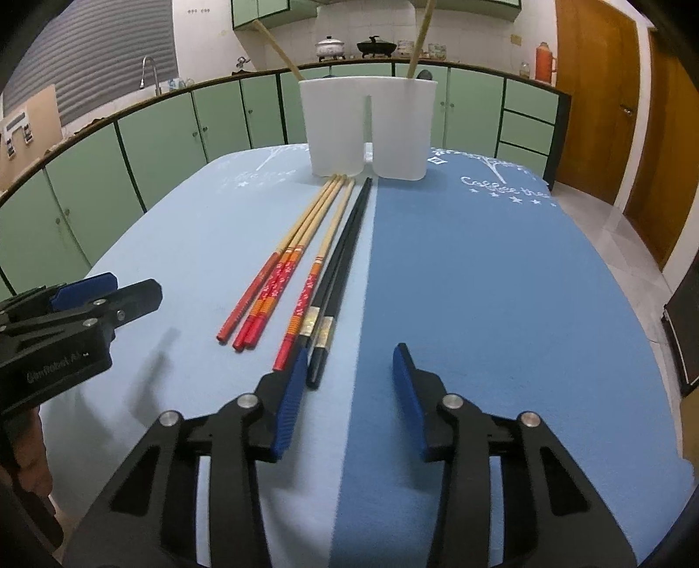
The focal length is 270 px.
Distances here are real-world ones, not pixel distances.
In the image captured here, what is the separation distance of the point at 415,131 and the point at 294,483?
0.310 meters

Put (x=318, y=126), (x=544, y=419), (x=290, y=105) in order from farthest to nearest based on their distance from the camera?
1. (x=290, y=105)
2. (x=318, y=126)
3. (x=544, y=419)

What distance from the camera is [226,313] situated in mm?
156

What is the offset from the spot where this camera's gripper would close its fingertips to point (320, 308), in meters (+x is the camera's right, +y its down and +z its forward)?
(-0.019, -0.024, 0.024)

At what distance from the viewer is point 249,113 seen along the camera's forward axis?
151.3 centimetres

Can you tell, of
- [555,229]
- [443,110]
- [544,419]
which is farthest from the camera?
[443,110]

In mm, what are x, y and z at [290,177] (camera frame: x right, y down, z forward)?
(-76, -136, 310)

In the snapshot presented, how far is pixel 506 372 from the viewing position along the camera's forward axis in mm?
119

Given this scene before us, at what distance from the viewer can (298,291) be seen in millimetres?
169

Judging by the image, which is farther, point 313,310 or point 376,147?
point 376,147

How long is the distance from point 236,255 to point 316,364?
0.401 feet

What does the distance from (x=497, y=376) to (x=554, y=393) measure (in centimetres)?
3.8

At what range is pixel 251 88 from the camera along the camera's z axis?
1432 mm

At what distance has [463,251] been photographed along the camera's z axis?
0.192 metres

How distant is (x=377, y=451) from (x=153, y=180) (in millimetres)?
1570

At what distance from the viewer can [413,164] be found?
10.98 inches

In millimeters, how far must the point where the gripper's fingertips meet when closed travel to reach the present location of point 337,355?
9

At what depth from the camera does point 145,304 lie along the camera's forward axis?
116mm

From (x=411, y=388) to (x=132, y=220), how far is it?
5.056 feet

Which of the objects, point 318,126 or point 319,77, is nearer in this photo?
point 318,126

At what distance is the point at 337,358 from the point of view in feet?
0.437

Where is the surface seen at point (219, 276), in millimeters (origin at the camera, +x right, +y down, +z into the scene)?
(-98, -7, 182)

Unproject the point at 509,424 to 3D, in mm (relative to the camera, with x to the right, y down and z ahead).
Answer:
(50, 44, 66)

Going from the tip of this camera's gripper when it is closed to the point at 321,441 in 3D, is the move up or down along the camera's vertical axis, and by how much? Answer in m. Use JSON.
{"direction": "down", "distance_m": 0.031}

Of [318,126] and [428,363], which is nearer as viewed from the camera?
[428,363]

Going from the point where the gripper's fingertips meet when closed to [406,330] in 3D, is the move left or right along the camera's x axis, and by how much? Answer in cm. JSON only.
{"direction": "right", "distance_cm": 2.9}

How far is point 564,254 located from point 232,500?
0.279 meters
